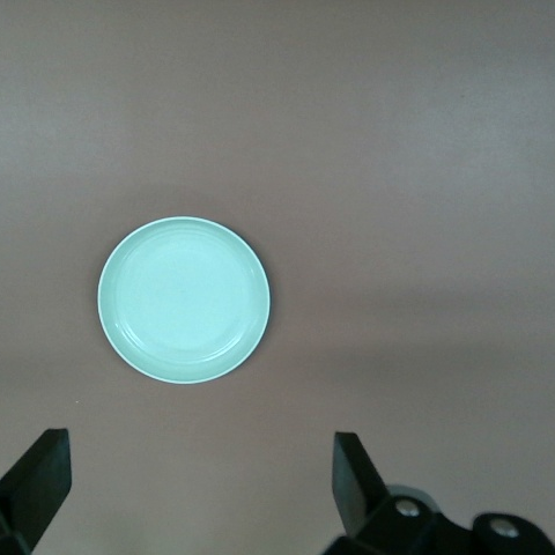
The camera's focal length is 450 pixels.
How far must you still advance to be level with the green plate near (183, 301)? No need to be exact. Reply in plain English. 0.37m in the pointing direction.
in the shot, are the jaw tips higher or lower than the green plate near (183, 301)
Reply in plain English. In the shot, the jaw tips appear lower than the green plate near (183, 301).
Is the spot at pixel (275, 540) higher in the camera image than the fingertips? No.
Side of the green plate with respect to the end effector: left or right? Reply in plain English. Left, no doubt.
